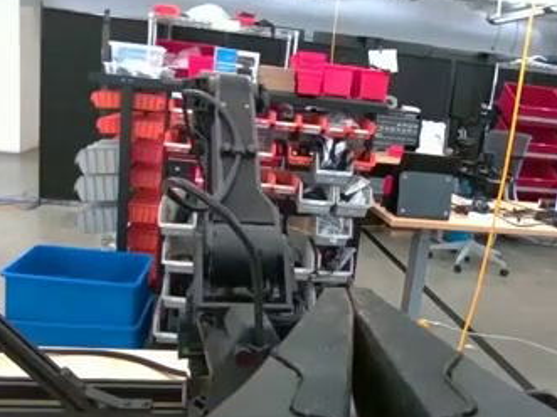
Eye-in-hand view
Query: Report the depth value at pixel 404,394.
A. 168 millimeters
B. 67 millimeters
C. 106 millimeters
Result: B
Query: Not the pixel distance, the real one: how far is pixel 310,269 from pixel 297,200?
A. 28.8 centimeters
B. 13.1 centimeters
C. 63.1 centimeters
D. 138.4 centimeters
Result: A
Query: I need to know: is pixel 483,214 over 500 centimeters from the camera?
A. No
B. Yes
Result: A
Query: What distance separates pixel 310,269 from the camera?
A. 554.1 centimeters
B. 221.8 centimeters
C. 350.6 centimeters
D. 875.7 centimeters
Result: B
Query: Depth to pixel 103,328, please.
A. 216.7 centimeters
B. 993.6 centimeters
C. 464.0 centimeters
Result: A
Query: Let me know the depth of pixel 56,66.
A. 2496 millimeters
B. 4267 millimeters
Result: B
